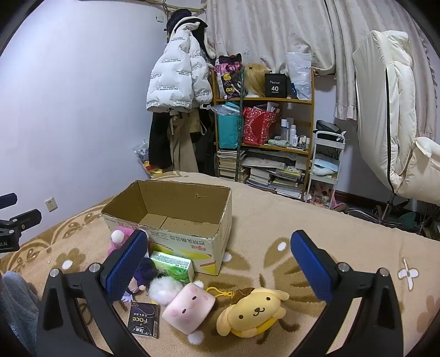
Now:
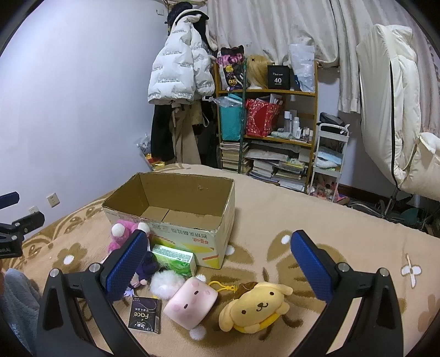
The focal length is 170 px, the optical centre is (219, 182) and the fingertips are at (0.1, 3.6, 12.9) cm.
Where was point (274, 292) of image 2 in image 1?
[270, 298]
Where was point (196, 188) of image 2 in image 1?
[193, 196]
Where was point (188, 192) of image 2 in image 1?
[186, 200]
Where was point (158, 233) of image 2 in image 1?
[157, 239]
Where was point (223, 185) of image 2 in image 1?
[221, 194]
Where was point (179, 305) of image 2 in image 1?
[178, 310]
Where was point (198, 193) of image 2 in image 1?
[196, 201]
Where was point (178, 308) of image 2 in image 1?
[176, 313]
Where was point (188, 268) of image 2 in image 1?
[186, 275]
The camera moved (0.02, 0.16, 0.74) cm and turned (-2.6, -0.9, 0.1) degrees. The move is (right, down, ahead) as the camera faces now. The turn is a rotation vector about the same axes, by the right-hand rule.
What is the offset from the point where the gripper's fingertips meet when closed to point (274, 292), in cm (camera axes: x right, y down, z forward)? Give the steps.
Same point in image 1: (270, 298)
Lens distortion: too large to triangulate
Depth ≈ 19.5 cm
Right of the camera ≈ 7.8 cm
Down from the camera ≈ 15.7 cm
Offset = (right, down, depth) - fingertips = (7.8, 15.7, 19.5) - (0.1, 3.6, 12.9) = (7.7, 12.1, 6.6) cm
Would closing now pinch that exact spot? no
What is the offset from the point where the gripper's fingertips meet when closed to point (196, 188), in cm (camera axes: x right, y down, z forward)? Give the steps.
Same point in image 1: (193, 196)
Lens distortion: small
With the camera's turn undone = (193, 196) rotated by (2.6, 0.9, -0.1) degrees = (196, 188)
Disparity in x = 196 - 196 = 0 px, too small to triangulate
Depth ≈ 37.4 cm
Right of the camera = (x - centre x) * depth / focal length = (196 - 219) * 37.4 / 170 = -5.1 cm
Down from the camera = (y - centre y) * depth / focal length = (188 - 182) * 37.4 / 170 = 1.3 cm
Offset = (right, down, depth) - fingertips = (-5.1, 1.3, 37.4) - (0.1, 3.6, 12.9) = (-5.2, -2.3, 24.5) cm
Would closing now pinch that exact spot? no
